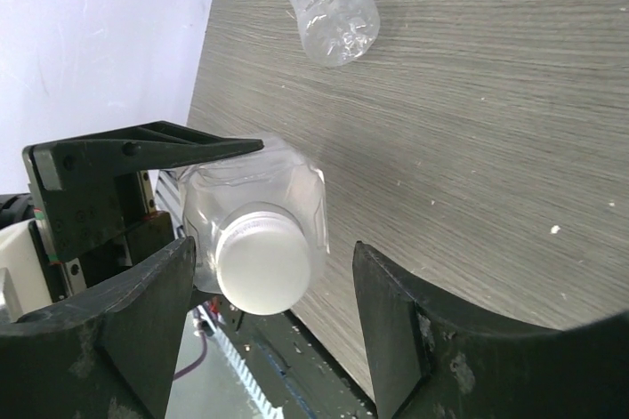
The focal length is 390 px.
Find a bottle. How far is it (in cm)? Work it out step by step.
Pixel: (336, 14)
Edge pixels: (298, 29), (378, 29)
Size in the image = 378 − 298 = 80 px
Physical size ≈ 6.3 cm
Distance from the camera = focal length × physical size ÷ size in the image = 390 × 6.3 ÷ 80 = 30.7 cm
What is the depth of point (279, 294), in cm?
15.7
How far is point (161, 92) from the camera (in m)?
0.698
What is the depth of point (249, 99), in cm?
50.9
